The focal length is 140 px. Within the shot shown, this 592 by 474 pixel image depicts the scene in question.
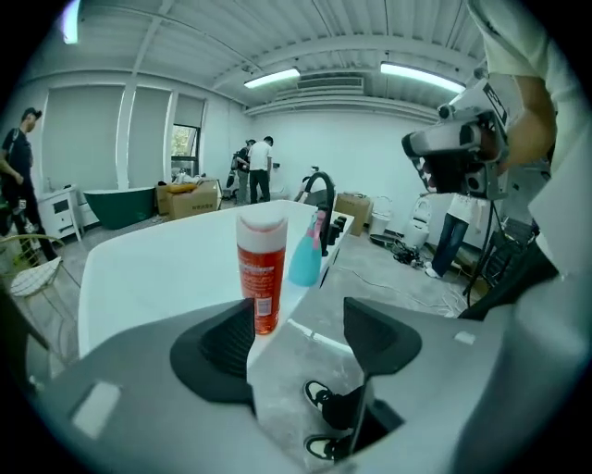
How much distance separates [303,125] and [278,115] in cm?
82.5

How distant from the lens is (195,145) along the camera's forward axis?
2486 millimetres

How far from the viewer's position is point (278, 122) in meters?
3.00

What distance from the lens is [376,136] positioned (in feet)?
7.43

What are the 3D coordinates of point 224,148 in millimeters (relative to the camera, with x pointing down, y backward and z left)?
(-2197, -2925, 1853)

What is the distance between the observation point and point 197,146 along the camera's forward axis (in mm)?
2509

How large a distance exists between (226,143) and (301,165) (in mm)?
2002

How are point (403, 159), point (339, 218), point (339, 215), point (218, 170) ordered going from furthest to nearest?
point (218, 170) > point (403, 159) > point (339, 215) > point (339, 218)

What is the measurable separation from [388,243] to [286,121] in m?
3.58

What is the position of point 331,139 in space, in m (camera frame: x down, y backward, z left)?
(-2.129, -2.667, -0.733)

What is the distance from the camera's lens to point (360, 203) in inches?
83.33

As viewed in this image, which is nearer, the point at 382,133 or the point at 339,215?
the point at 339,215

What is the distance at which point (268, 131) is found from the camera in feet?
10.45

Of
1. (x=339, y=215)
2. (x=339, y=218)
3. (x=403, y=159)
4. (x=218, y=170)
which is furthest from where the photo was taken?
(x=218, y=170)

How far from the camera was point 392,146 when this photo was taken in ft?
7.21

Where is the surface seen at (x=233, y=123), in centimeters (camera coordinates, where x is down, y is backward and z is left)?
(-288.9, -281.7, 165.8)

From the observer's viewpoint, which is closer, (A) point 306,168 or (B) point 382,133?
(B) point 382,133

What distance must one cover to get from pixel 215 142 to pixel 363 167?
3438mm

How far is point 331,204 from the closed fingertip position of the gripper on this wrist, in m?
0.39

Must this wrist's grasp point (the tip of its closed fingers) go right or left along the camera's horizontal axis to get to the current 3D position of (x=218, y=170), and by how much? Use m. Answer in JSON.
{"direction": "left", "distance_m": 1.995}

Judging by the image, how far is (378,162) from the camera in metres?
2.42

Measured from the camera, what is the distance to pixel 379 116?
2.08 meters

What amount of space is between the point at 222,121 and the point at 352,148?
3136 mm

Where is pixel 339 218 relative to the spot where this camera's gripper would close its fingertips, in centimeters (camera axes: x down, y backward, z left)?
(-14.8, -60.4, -21.2)

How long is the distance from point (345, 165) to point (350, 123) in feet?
3.07
